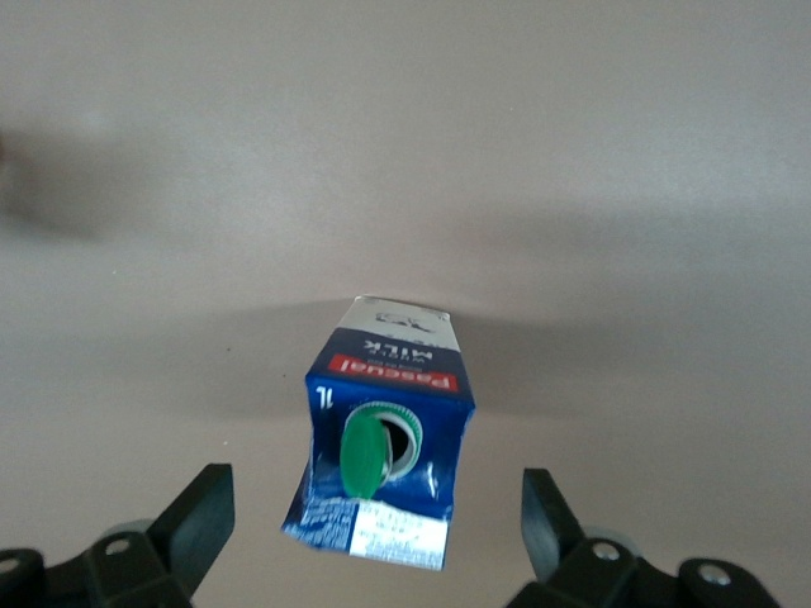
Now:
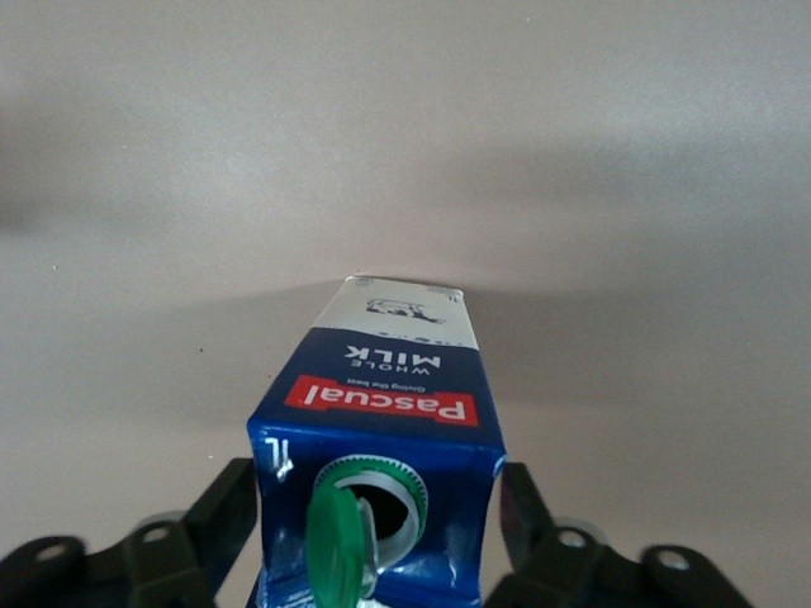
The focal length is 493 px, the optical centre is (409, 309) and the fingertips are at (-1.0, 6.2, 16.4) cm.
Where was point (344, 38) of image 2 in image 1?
[370, 111]
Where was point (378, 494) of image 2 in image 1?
[392, 426]
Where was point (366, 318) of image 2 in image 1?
[377, 325]
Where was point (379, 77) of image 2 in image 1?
[395, 143]
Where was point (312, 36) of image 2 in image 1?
[345, 107]
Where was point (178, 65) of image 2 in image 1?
[237, 121]
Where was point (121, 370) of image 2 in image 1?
[158, 362]
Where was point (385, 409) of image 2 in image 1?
[395, 378]
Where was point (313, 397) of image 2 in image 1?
[346, 367]
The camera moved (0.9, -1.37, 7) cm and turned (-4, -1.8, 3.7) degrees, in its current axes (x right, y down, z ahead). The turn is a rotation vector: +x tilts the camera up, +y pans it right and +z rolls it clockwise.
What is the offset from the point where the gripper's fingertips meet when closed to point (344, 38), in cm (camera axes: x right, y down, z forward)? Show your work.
Match in image 1: (370, 111)
Lens distortion: small
With the camera's turn undone = (370, 111) rotated by (4, 1.8, -3.7) degrees = (370, 73)
Parallax in y = 73 - 38 = 35 px
Pixels from centre = 73 - 309 = -236 px
Depth = (focal length * move down - pixels from centre * move ahead) / parallax = (493 * (-1.37) - (-236) * 7) / 35 = (-675.41 - (-1652)) / 35 = 976.59 / 35 = 27.9 cm
Right of the camera: about -3.7 cm
Down from the camera: about -15.5 cm
From the fingertips = (right, down, depth) - fingertips = (-3.7, -15.5, 27.9) - (-1.0, 6.2, 16.4) = (-2.7, -21.7, 11.5) cm
Would closing now pinch that exact spot? no
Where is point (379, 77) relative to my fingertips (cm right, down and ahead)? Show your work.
Match in image 1: (395, 143)
Lens distortion: small
With the camera's turn undone = (395, 143) rotated by (4, 1.8, -3.7) degrees = (398, 105)
Parallax in y = 105 - 77 = 28 px
Pixels from centre = 105 - 309 = -204 px
Depth = (focal length * move down - pixels from centre * move ahead) / parallax = (493 * (-1.37) - (-204) * 7) / 28 = (-675.41 - (-1428)) / 28 = 752.59 / 28 = 26.9 cm
Right of the camera = (x - centre x) * depth / focal length = (379 - 409) * 26.9 / 493 = -1.6 cm
Down from the camera = (y - centre y) * depth / focal length = (77 - 309) * 26.9 / 493 = -12.7 cm
From the fingertips = (right, down, depth) - fingertips = (-1.6, -12.7, 26.9) - (-1.0, 6.2, 16.4) = (-0.6, -18.9, 10.5) cm
Would closing now pinch that exact spot? no
